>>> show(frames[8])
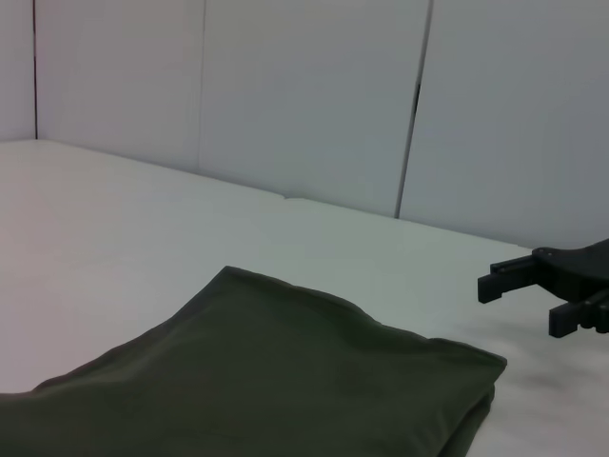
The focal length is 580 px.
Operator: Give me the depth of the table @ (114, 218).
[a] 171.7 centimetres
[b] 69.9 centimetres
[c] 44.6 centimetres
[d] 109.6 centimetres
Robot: b
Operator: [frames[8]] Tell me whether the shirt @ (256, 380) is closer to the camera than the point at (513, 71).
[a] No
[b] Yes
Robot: b
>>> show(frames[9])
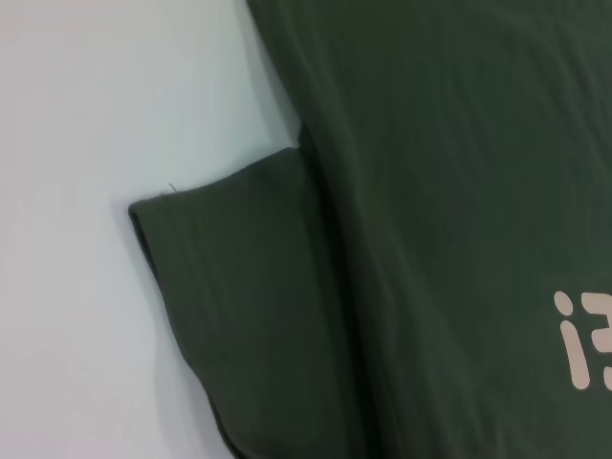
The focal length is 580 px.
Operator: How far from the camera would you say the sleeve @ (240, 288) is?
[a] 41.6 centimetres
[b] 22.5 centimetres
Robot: b
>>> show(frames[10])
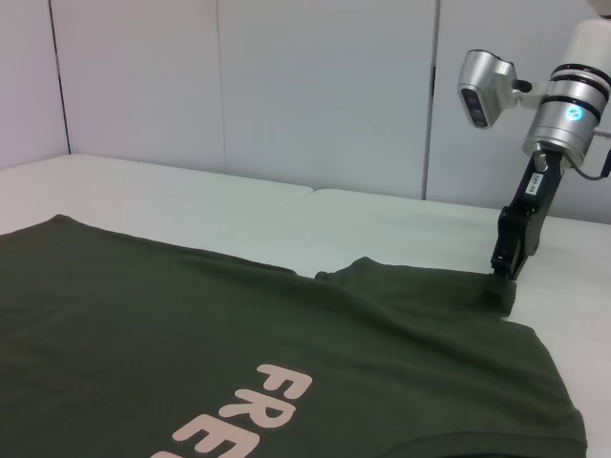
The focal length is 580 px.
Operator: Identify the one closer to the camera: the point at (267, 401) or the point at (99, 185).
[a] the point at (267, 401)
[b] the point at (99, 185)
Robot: a
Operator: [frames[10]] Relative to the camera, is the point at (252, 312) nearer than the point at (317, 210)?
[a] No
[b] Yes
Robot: b
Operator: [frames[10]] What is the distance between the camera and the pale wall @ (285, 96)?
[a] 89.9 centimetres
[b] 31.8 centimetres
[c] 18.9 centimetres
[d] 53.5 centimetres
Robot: a
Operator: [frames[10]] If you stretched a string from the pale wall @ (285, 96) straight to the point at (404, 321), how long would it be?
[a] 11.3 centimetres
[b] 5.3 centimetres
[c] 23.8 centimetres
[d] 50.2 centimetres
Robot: d
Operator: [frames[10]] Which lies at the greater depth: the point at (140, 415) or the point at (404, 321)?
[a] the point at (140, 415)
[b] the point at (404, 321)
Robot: b
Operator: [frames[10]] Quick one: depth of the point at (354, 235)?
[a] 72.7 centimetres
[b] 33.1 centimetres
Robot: a
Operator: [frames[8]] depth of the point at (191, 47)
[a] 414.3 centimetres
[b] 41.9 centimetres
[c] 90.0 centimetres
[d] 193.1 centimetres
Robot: c
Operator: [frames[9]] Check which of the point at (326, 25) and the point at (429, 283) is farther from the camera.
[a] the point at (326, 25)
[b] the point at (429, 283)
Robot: a
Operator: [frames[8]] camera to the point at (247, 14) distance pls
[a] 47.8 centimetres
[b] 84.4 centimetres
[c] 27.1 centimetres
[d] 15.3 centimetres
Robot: b
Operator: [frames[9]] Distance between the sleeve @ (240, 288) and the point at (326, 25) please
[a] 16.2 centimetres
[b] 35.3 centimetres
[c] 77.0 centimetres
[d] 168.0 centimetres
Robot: a
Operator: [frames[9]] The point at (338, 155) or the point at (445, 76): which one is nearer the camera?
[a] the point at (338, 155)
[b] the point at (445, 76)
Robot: a
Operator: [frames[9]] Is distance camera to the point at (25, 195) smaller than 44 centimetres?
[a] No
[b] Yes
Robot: b
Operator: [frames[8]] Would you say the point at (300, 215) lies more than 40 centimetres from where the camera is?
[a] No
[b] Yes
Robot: b
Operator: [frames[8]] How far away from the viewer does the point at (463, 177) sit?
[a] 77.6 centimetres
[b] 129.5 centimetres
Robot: a
